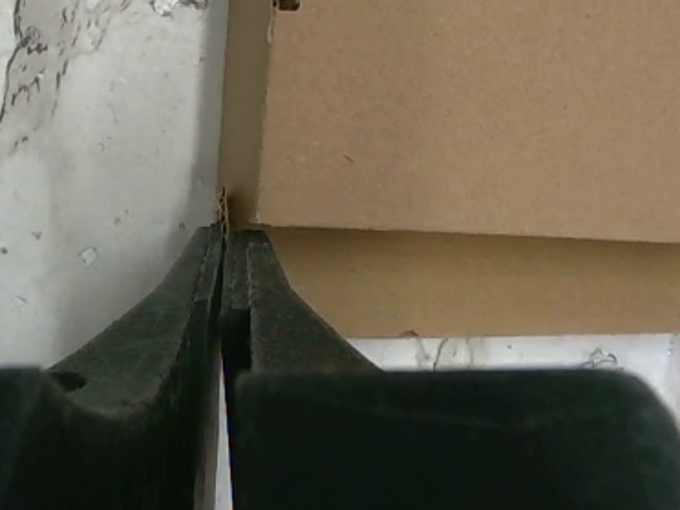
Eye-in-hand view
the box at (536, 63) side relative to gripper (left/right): Right.
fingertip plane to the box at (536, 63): 2.8 cm.
